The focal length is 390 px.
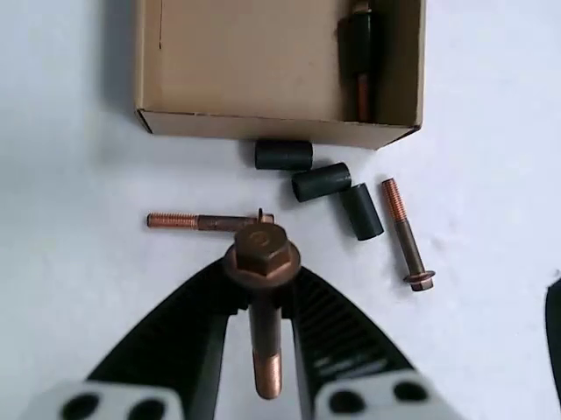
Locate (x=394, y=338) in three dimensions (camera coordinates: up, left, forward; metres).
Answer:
(-0.086, -0.076, 0.263)

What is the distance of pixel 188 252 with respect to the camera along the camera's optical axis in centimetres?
24.6

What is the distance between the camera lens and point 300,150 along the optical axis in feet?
0.806

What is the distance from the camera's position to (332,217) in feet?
0.861

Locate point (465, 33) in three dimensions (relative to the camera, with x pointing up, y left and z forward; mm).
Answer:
(126, -132, 284)

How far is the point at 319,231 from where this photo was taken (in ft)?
0.855

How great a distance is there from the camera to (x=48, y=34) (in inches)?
9.52

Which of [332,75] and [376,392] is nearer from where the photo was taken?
[376,392]

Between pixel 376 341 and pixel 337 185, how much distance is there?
0.537 feet

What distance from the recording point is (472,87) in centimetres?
28.4

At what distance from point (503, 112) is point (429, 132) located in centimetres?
6.0

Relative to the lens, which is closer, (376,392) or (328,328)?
(376,392)

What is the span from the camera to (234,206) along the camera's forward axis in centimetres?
25.3

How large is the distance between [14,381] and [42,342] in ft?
0.086

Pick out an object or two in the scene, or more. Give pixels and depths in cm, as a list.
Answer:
- copper bolt [265,263]: 11.1 cm
- loose bolt [403,231]: 26.1 cm

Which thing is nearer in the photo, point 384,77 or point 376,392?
point 376,392

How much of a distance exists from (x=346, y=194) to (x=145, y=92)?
0.133 m

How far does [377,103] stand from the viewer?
0.262 meters
